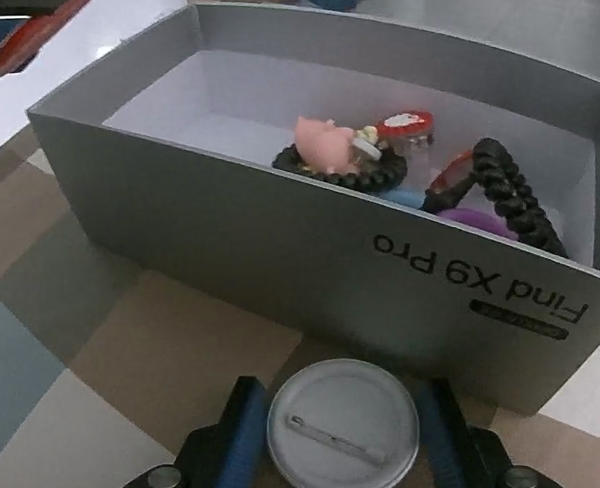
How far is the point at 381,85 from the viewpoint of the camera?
0.174 meters

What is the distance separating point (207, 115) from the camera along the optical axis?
22.3cm

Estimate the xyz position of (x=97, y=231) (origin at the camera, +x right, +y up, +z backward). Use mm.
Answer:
(-80, 6, -167)

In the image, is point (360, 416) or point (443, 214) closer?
point (360, 416)

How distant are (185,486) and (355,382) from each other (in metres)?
0.062

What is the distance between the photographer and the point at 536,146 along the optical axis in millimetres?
156

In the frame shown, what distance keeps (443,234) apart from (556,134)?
0.330 feet

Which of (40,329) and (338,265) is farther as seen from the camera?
(40,329)

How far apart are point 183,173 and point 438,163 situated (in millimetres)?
113

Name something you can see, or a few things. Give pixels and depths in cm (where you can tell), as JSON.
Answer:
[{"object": "black bead bracelet", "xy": [333, 171]}, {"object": "box", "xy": [333, 231], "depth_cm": 10.0}, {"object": "black braided band", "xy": [510, 186]}, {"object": "red-rimmed badge", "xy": [45, 27], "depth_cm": 9.0}, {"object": "red badge", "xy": [403, 123], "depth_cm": 16.4}, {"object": "round table", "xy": [97, 350], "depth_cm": 14.3}]

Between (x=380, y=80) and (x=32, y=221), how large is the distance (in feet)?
0.550

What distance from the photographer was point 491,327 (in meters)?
0.097

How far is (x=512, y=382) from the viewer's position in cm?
10.8

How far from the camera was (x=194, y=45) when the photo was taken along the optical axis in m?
0.197

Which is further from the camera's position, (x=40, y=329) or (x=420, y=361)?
(x=40, y=329)

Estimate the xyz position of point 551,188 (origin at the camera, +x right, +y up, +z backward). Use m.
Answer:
(0.099, 0.023, -0.161)

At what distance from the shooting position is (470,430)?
0.088 meters

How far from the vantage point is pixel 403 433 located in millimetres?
113
